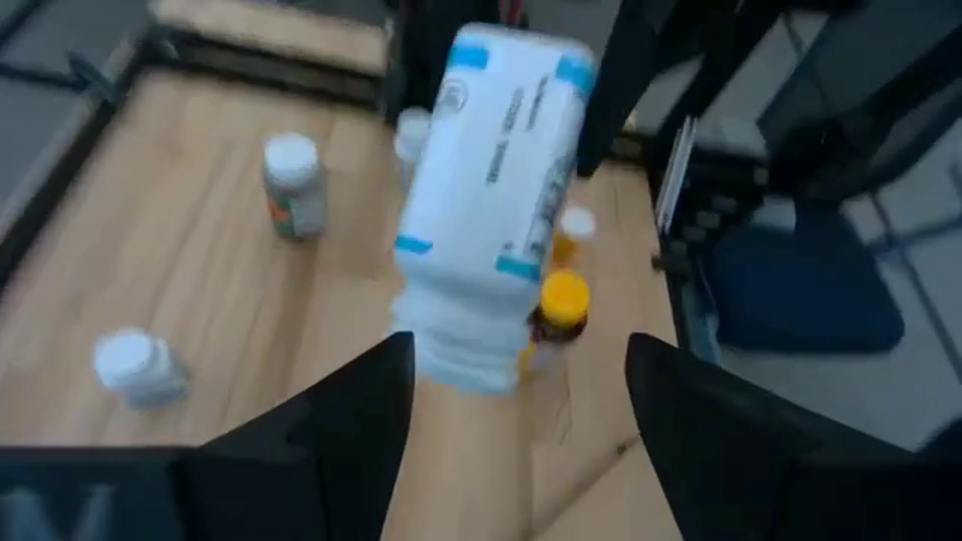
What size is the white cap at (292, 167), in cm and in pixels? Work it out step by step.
Actual span ≈ 5.6 cm
Edges: (292, 134), (292, 188)
Apparent span = 188 - 134 = 54 px
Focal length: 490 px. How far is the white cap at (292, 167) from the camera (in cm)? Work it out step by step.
Distance = focal length * actual span / apparent span = 490 * 5.6 / 54 = 50.8 cm
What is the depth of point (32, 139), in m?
1.499
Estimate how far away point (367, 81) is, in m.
0.710
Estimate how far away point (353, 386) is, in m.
0.076
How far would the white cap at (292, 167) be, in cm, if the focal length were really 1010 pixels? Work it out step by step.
Distance = focal length * actual span / apparent span = 1010 * 5.6 / 54 = 104.7 cm
